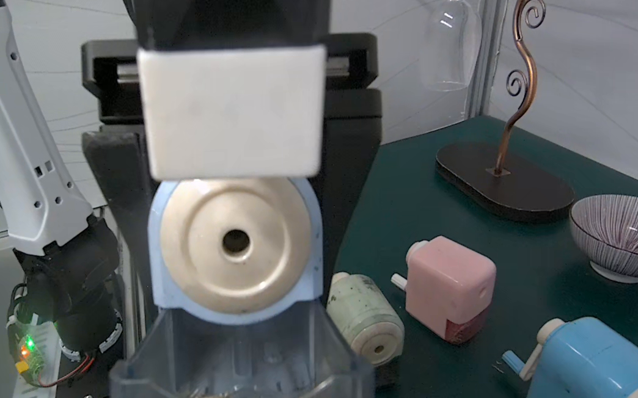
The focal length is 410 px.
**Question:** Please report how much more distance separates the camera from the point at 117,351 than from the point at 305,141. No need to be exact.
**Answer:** 13 inches

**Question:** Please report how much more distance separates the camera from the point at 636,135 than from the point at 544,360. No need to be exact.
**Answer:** 12 inches

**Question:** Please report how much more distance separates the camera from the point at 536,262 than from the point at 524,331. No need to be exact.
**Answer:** 4 inches

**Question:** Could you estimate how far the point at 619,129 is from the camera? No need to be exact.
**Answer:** 28 inches

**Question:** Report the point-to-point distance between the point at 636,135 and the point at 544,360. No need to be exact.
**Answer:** 18 inches

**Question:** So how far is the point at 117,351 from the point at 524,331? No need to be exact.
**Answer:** 17 inches

